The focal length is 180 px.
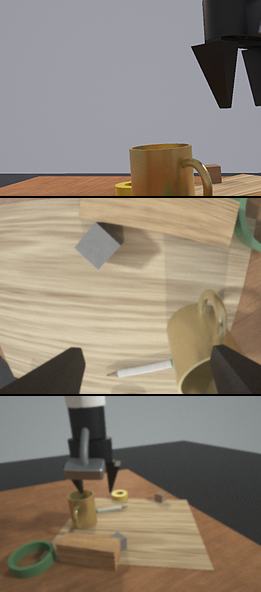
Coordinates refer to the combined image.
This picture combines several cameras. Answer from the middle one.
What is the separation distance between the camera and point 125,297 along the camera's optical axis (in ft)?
0.723

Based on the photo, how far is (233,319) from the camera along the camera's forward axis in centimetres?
22.4

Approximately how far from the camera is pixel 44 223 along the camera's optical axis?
191 millimetres

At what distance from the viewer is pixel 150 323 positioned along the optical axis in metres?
0.233

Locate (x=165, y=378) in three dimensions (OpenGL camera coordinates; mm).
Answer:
(54, -138, -276)

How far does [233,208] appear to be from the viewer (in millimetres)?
123

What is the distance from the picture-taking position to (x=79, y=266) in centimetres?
20.9

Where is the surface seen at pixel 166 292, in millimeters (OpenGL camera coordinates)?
(43, 4, -215)

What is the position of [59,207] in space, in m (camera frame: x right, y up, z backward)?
(-0.085, 0.100, -0.182)

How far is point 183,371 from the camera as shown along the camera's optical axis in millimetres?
143

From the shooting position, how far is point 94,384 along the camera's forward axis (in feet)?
0.960

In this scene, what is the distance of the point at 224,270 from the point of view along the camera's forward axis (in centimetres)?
19.8
